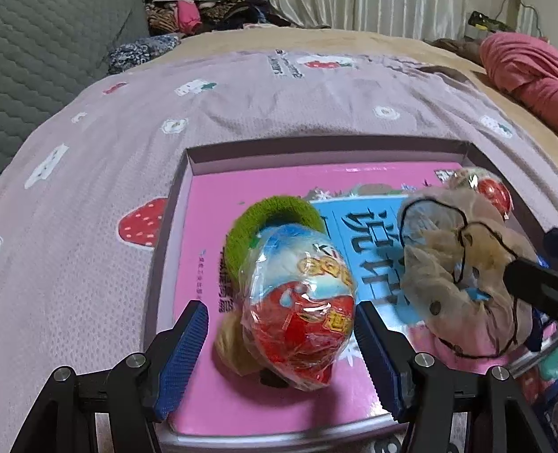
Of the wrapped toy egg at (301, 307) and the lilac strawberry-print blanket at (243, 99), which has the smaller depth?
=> The wrapped toy egg.
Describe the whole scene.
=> A shallow box with a pink and blue inside rests on a pale lilac printed blanket. Inside it are a shiny wrapped object coloured blue, white and orange, a green piece behind it, and a beige item to the right. Black gripper fingers reach in from the edges, and white panels stand in the background.
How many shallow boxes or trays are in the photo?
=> There is one shallow box or tray.
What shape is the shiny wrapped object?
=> Rounded, like an egg
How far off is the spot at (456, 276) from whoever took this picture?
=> The depth is 13.5 centimetres.
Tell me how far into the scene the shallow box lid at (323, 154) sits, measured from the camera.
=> The shallow box lid at (323, 154) sits about 24.8 centimetres away.
